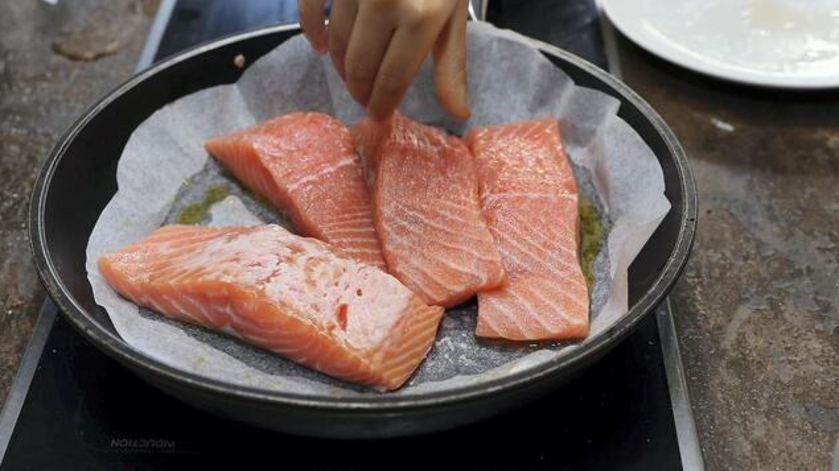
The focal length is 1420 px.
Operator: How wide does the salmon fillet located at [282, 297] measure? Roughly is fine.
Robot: 54 millimetres.
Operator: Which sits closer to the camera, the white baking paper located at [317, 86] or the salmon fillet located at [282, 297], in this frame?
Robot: The salmon fillet.
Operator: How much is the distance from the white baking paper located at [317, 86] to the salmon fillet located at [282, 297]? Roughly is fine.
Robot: 191 millimetres.
